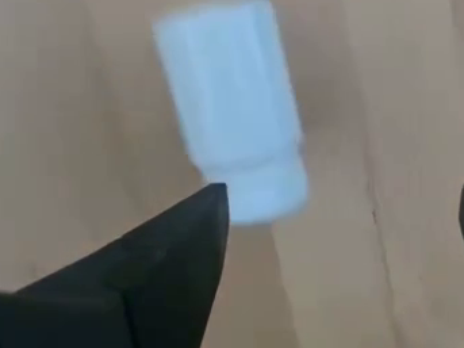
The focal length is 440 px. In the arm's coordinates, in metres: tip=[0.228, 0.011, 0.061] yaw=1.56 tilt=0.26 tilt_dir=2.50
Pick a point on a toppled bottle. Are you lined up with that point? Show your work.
Toppled bottle: pixel (230, 109)
Going straight down, the gripper lands at: (297, 161)
Gap right in the image ≈ -0.025 m
Gap up in the image ≈ 0.022 m
Image right, in the arm's axes = (cos(yaw), sin(yaw)) = (cos(1.56), sin(1.56)) = (0.011, 1.000)
Image up, in the arm's axes = (-sin(yaw), cos(yaw)) = (-1.000, 0.011)
Move = gap right · image right + gap up · image up = -0.025 · (0.011, 1.000) + 0.022 · (-1.000, 0.011) = (-0.022, -0.025) m
Goal = tip + move = (0.228, 0.011) + (-0.022, -0.025) = (0.206, -0.014) m
Length of the move = √((-0.022)² + (-0.025)²) = 0.033 m
Lined up (within 0.02 m)? 0.033 ≥ 0.02, so no
